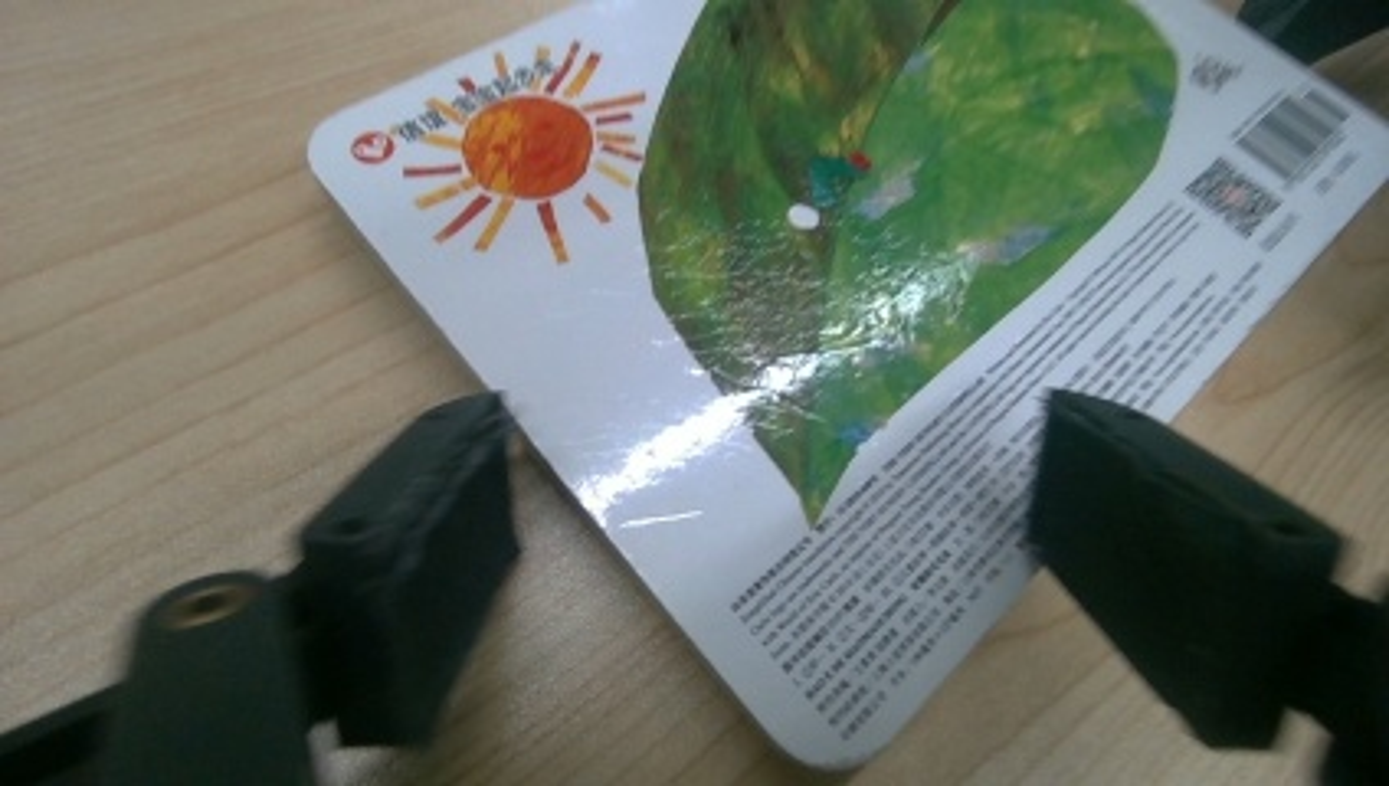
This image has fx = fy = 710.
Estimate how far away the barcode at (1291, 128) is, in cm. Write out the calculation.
Real size ≈ 1.3 cm
Edge pixels: (1271, 108), (1315, 152)
Size in pixels = √((1315 − 1271)² + (152 − 108)²) = 62 px
Depth = focal length × real size ÷ size in pixels = 710 × 1.3 ÷ 62 = 14.9 cm
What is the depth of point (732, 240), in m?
0.107
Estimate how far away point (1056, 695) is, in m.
0.105
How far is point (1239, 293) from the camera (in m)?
0.120
